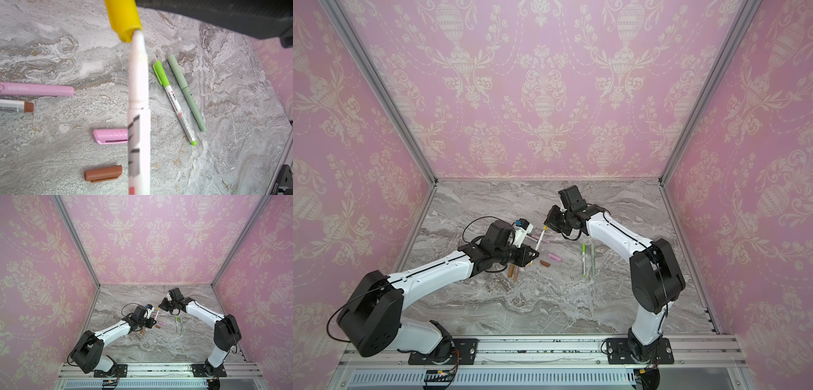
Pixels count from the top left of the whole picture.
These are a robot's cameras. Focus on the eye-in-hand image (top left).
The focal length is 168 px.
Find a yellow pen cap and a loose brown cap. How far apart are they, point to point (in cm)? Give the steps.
Yellow pen cap: at (122, 7), depth ≈ 6.9 cm
Loose brown cap: at (103, 173), depth ≈ 18.6 cm
Difference in the image plane ≈ 10.3 cm
Depth difference = 18.6 − 6.9 = 11.7 cm
Straight-line distance = √(difference in the image plane² + depth difference²) = √(10.3² + 11.7²) = 15.6 cm
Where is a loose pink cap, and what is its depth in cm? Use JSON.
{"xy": [109, 136], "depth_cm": 19.9}
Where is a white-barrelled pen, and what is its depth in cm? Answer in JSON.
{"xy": [137, 131], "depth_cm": 7.5}
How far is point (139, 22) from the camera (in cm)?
7.1
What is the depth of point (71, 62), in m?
0.205
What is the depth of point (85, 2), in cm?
23.4
